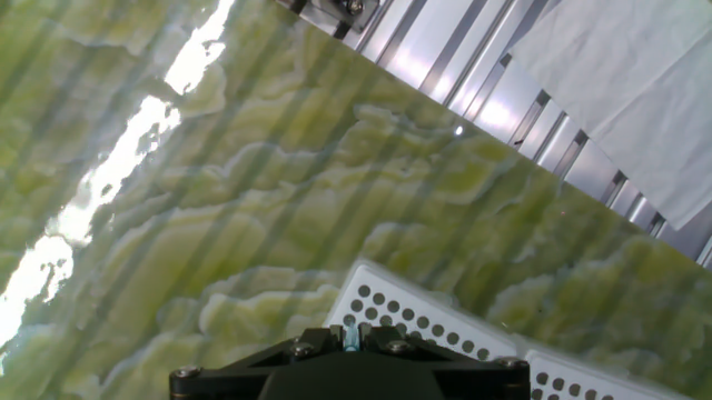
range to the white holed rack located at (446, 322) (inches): 13
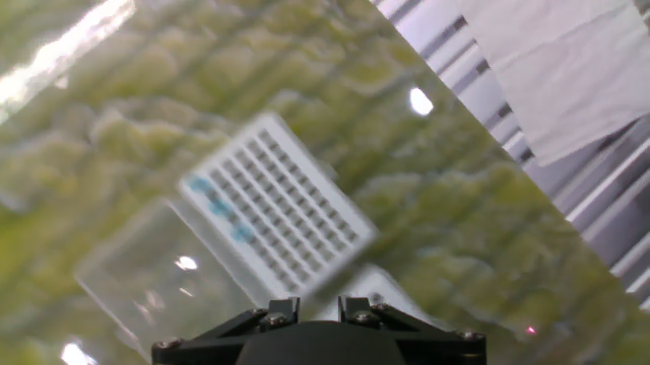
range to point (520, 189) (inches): 13
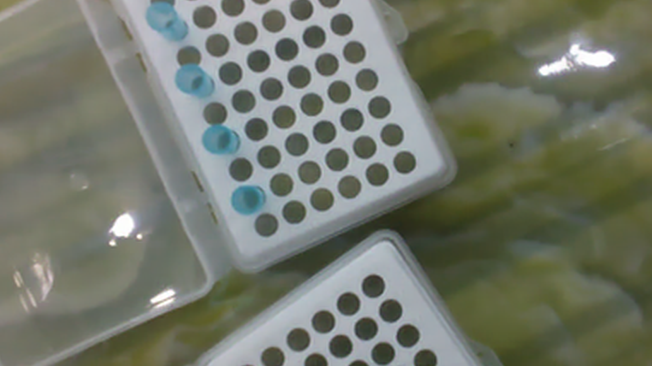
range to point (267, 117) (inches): 11
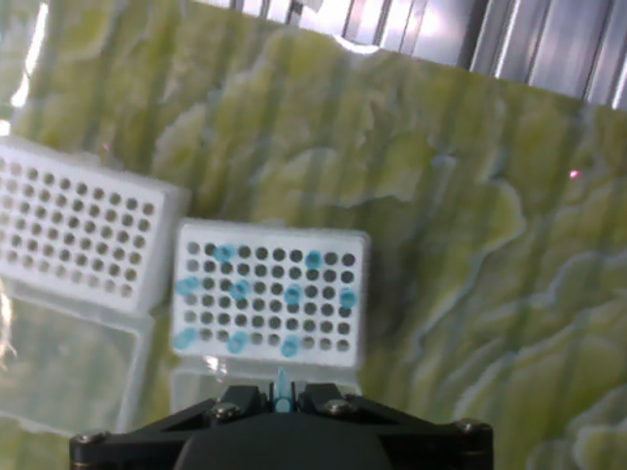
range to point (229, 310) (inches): 14
